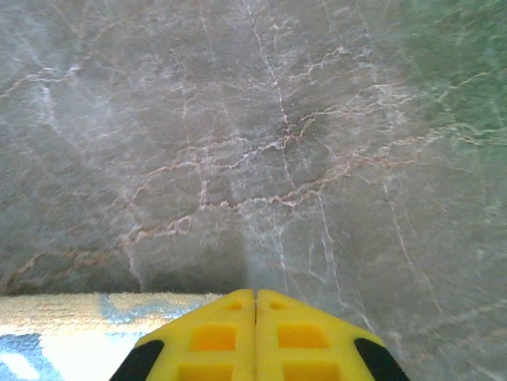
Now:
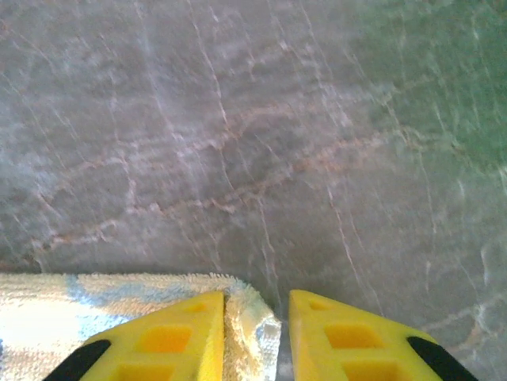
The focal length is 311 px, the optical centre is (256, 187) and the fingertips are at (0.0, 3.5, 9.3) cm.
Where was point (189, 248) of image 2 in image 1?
[256, 240]
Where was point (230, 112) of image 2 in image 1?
[290, 115]
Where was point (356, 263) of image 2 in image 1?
[410, 252]
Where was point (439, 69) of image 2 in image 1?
[497, 63]
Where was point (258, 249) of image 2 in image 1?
[318, 240]
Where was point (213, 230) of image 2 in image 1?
[277, 223]
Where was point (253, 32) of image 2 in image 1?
[311, 38]
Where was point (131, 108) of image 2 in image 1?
[200, 116]
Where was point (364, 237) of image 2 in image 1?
[417, 228]
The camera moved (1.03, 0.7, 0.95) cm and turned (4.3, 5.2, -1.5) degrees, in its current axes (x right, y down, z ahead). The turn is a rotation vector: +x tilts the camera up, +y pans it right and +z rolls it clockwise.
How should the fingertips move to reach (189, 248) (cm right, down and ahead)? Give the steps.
In image 1: (256, 240)
Lens distortion: small
Without the rotation = (256, 240) rotated by (-4.3, -5.2, 1.5) degrees = (226, 264)
Disparity in x = 226 − 189 = 37 px
Pixels from centre = 226 − 256 = -30 px
Depth = (focal length × move right − pixels from centre × move ahead) / disparity = (311 × 1.03 − (-30) × 0.95) / 37 = (320.33 − (-28.5)) / 37 = 348.83 / 37 = 9.4 cm
Right of the camera = (x − centre x) × depth / focal length = (189 − 256) × 9.4 / 311 = -2.0 cm
Down from the camera = (y − centre y) × depth / focal length = (248 − 187) × 9.4 / 311 = 1.8 cm
From the fingertips = (right, down, depth) − fingertips = (-2.0, 1.8, 9.4) − (0.0, 3.5, 9.3) = (-2.0, -1.7, 0.1) cm
Between the fingers? maybe
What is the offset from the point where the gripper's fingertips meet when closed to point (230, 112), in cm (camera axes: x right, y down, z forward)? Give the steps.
In image 1: (290, 115)
Lens distortion: small
Without the rotation = (290, 115) rotated by (-4.3, -5.2, 1.5) degrees = (263, 140)
Disparity in x = 263 − 230 = 33 px
Pixels from centre = 263 − 256 = 7 px
Depth = (focal length × move right − pixels from centre × move ahead) / disparity = (311 × 1.03 − 7 × 0.95) / 33 = (320.33 − 6.65) / 33 = 313.68 / 33 = 9.5 cm
Right of the camera = (x − centre x) × depth / focal length = (230 − 256) × 9.5 / 311 = -0.8 cm
Down from the camera = (y − centre y) × depth / focal length = (112 − 187) × 9.5 / 311 = -2.3 cm
From the fingertips = (right, down, depth) − fingertips = (-0.8, -2.3, 9.5) − (0.0, 3.5, 9.3) = (-0.8, -5.8, 0.2) cm
Between the fingers? no
